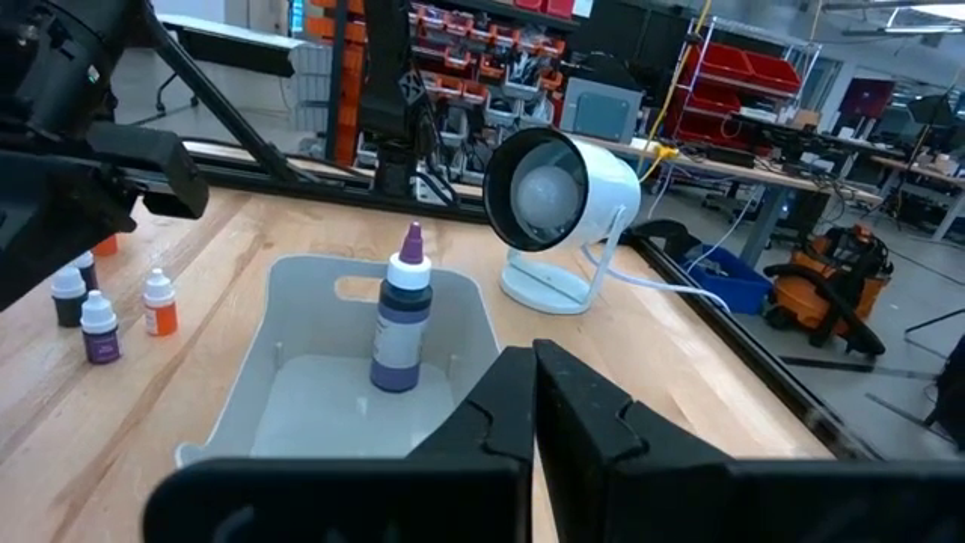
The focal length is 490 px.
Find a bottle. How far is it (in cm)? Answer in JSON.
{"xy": [403, 291], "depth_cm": 30.8}
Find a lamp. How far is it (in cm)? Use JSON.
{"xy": [561, 189], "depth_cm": 45.1}
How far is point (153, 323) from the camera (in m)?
0.346
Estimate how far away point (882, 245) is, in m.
2.373
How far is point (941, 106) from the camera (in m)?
4.127
